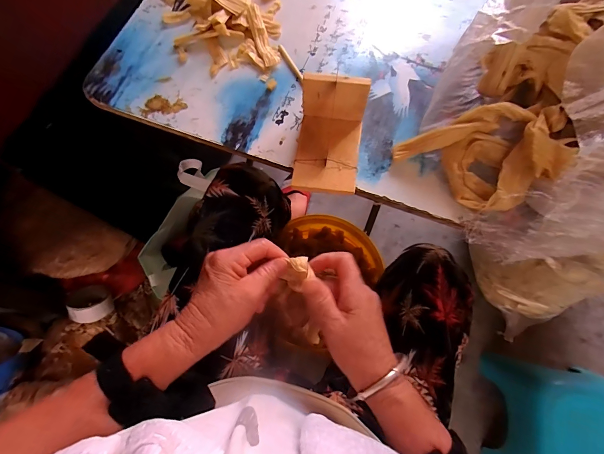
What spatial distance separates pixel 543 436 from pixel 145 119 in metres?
0.84

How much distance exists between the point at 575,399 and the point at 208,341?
2.239 feet

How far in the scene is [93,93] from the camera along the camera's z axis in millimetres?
424

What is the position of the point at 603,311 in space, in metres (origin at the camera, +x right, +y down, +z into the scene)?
(0.716, 0.199, 0.763)

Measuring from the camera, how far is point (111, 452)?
196 mm

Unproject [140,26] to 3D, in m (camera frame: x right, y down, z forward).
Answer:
(-0.228, -0.284, 0.455)

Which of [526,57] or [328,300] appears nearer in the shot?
[328,300]

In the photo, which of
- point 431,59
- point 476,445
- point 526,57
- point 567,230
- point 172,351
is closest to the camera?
point 172,351

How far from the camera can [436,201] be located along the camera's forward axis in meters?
0.37

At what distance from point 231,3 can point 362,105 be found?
0.25 m

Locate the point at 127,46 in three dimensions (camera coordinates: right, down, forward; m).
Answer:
(-0.242, -0.250, 0.446)

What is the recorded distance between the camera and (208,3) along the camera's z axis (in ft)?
1.48

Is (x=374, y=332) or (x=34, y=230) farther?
(x=34, y=230)

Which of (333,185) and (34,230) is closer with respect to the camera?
(333,185)

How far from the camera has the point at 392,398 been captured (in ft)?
0.90

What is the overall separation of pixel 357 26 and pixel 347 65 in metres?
0.07

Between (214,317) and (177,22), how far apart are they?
0.42m

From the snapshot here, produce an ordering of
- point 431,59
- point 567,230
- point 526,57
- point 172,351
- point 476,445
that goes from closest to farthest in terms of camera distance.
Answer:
point 172,351
point 567,230
point 526,57
point 431,59
point 476,445

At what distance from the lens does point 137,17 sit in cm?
46.2

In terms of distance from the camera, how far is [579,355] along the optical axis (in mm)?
733

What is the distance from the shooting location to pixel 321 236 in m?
0.67

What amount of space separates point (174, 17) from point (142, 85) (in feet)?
0.39

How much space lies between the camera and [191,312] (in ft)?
0.94
